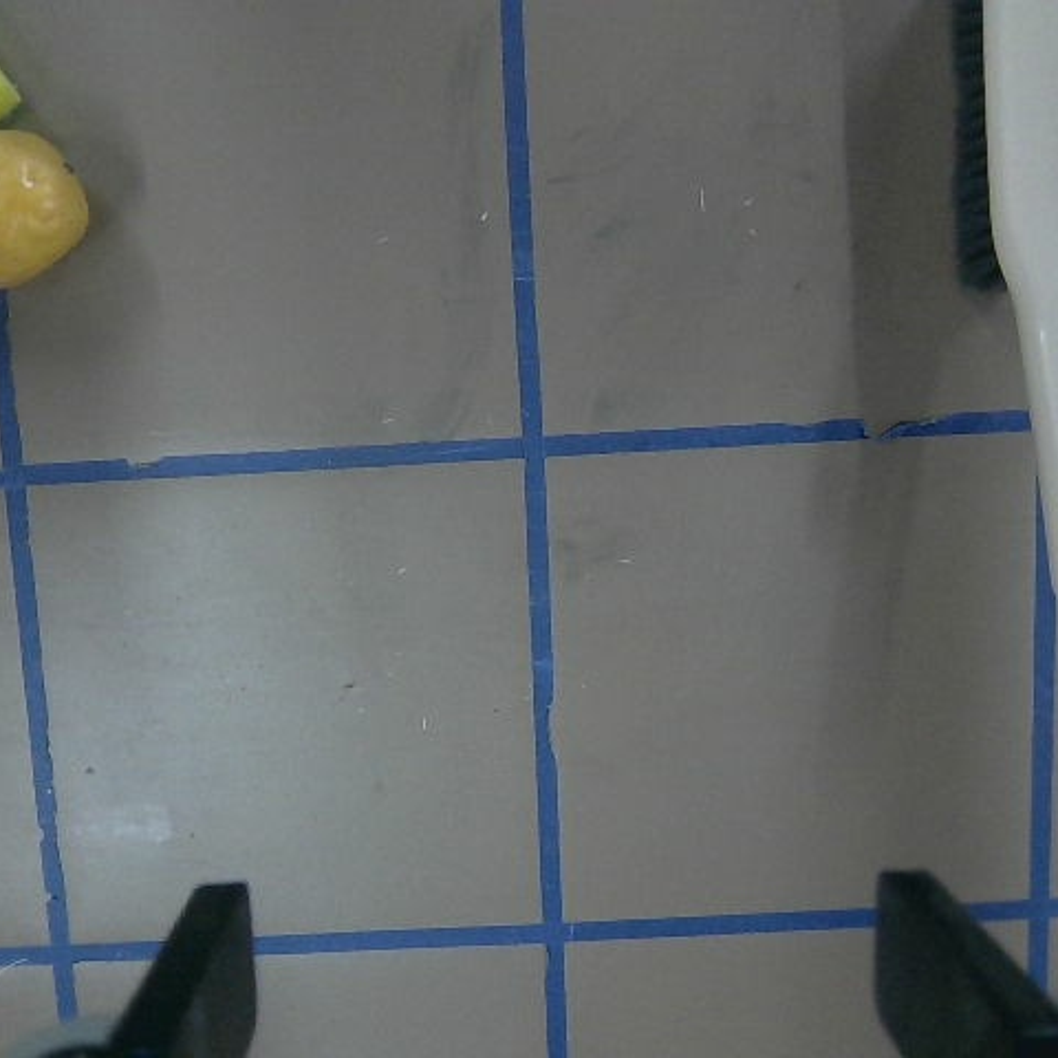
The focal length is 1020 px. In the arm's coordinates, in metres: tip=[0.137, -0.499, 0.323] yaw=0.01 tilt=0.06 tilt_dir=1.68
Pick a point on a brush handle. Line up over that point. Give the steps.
Brush handle: pixel (1037, 38)
Going straight down, the gripper lands at: (516, 621)
Error right in the picture ≈ 0.210 m
Error up in the picture ≈ 0.237 m
Picture right, in the arm's axes = (cos(yaw), sin(yaw)) = (cos(0.01), sin(0.01)) = (1.000, 0.010)
Picture up, in the arm's axes = (-sin(yaw), cos(yaw)) = (-0.010, 1.000)
Move = error right · picture right + error up · picture up = 0.210 · (1.000, 0.010) + 0.237 · (-0.010, 1.000) = (0.208, 0.239) m
Target = tip + move = (0.137, -0.499) + (0.208, 0.239) = (0.345, -0.260) m
Length of the move = √(0.208² + 0.239²) = 0.317 m
Lined up already (within 0.02 m)? 0.317 ≥ 0.02, so no
